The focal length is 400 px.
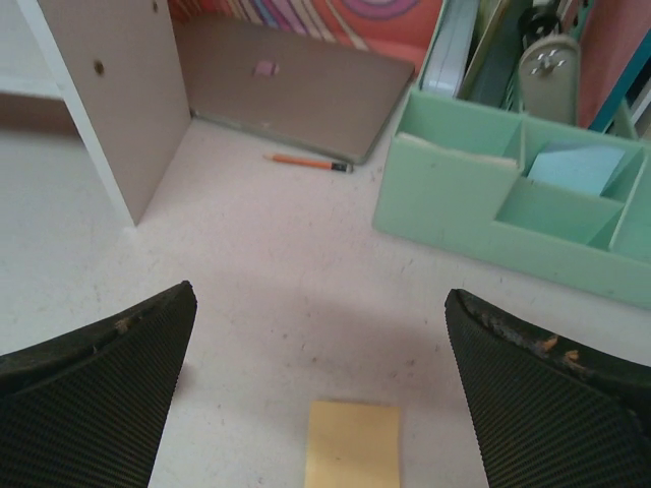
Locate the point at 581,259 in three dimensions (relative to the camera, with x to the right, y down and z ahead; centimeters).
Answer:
(17.9, 0.8, 27.8)

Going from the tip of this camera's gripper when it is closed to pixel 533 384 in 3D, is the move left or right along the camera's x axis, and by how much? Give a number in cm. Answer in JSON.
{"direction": "right", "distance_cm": 4.8}

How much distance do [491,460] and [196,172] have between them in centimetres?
32.3

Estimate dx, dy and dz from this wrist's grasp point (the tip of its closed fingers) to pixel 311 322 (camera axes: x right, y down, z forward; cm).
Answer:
(-0.7, 3.3, 12.5)

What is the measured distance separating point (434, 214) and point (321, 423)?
16.2 cm

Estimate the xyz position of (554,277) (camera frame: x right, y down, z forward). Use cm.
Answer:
(17.1, 2.1, 29.7)

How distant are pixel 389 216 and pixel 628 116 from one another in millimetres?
196

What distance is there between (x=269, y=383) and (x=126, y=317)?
0.156 metres

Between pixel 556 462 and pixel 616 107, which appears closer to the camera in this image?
pixel 556 462

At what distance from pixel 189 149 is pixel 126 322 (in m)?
0.308

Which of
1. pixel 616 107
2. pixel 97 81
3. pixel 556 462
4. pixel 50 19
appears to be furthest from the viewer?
pixel 616 107

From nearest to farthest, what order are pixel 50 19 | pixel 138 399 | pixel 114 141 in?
pixel 138 399, pixel 50 19, pixel 114 141

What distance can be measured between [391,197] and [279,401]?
0.520 feet

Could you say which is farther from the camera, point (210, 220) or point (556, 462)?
point (210, 220)

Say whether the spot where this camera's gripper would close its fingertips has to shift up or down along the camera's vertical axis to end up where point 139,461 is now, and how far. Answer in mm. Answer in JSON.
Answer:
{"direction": "down", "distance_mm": 40}

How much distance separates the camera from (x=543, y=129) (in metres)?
0.277

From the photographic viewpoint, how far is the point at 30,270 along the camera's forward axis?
286 mm

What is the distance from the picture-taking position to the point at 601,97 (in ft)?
1.131

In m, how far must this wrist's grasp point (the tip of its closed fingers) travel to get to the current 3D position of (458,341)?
0.051

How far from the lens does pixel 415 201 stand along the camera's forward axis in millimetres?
290

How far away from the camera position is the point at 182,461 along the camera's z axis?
8.55 inches

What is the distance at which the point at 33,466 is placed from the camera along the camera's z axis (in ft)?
0.234

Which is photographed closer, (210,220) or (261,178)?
(210,220)

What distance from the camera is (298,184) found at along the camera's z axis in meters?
0.359

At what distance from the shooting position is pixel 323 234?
32.4 cm

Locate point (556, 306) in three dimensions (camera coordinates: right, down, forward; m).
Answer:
(0.171, 0.043, 0.295)

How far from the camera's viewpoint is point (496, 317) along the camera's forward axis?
11.2 cm
